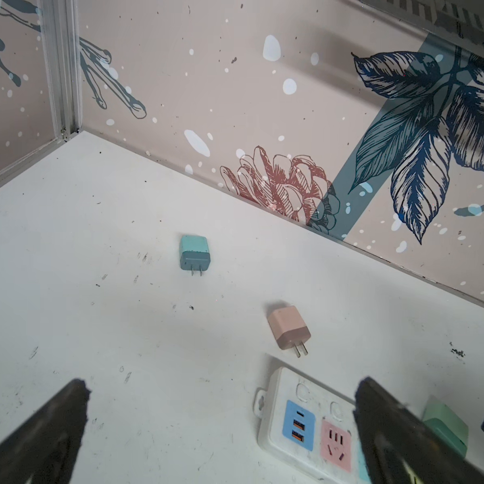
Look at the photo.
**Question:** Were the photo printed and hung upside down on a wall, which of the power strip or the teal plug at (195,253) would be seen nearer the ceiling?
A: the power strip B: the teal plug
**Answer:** A

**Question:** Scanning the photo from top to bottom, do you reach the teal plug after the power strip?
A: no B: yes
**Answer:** A

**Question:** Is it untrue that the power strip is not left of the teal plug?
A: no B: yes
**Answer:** A

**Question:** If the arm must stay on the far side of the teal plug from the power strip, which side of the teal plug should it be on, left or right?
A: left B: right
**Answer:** A

